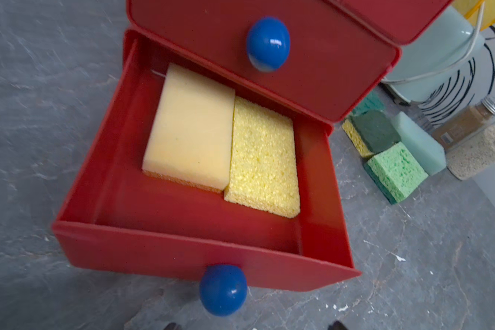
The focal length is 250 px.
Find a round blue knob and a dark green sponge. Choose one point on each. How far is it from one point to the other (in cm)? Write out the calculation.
Round blue knob: at (268, 37), depth ≈ 16.2 cm
Dark green sponge: at (380, 136), depth ≈ 39.9 cm
Gap across the image ≈ 19.3 cm
Depth gap = 39.9 − 16.2 = 23.7 cm
Distance = √(gap across the image² + depth gap²) = √(19.3² + 23.7²) = 30.6 cm
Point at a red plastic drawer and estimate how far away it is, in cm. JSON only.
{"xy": [157, 236], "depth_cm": 12.3}
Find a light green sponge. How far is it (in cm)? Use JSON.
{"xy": [392, 168], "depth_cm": 37.0}
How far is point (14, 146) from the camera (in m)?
0.177
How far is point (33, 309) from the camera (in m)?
0.141
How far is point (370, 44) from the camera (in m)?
0.181
